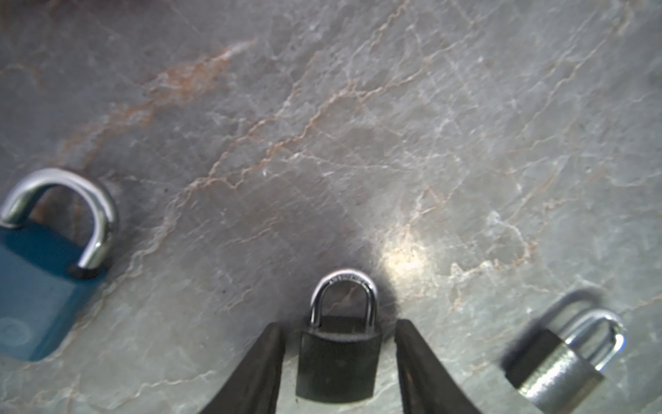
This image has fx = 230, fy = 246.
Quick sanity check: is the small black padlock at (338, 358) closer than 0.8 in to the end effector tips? Yes
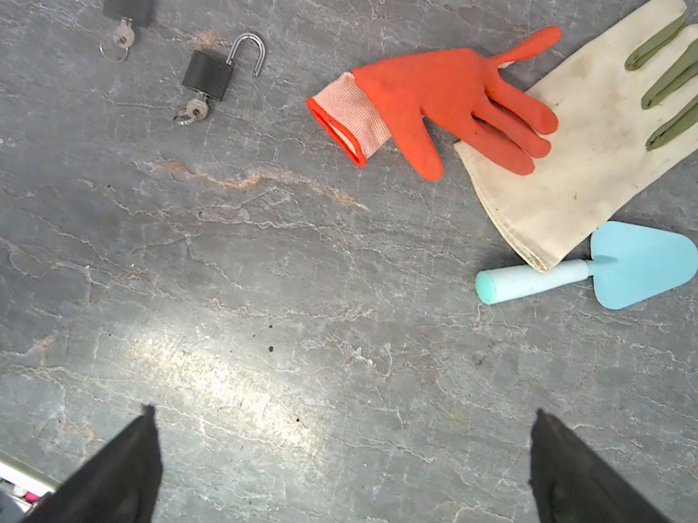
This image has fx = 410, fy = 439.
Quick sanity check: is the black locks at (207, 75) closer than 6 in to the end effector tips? No
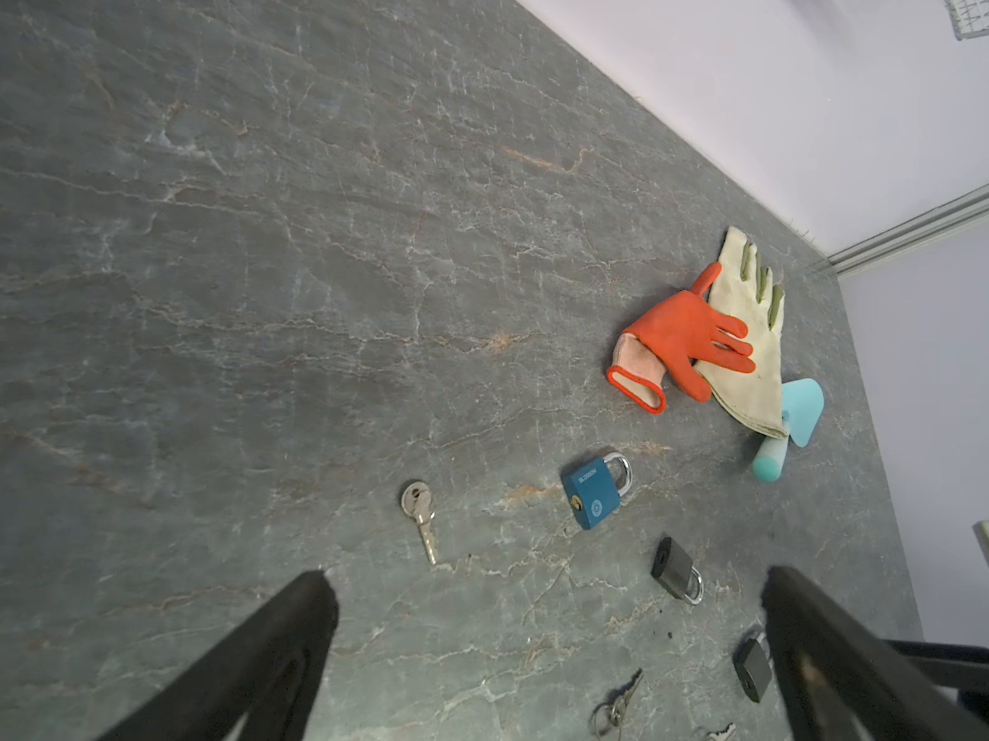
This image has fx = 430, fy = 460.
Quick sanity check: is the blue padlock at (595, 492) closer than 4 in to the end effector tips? No
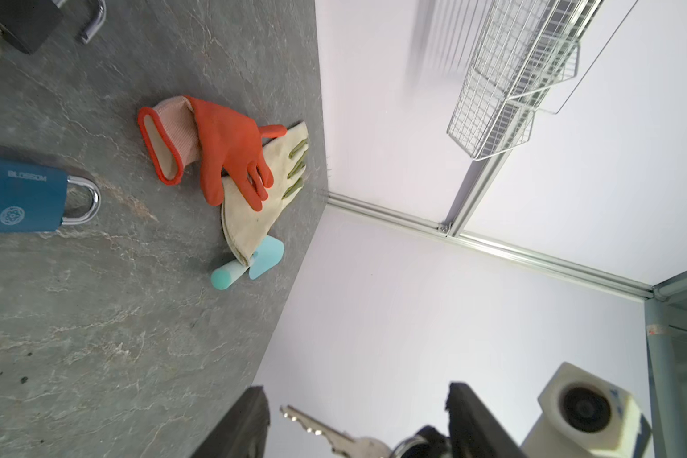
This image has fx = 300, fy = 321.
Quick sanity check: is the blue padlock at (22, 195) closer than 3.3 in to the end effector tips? No
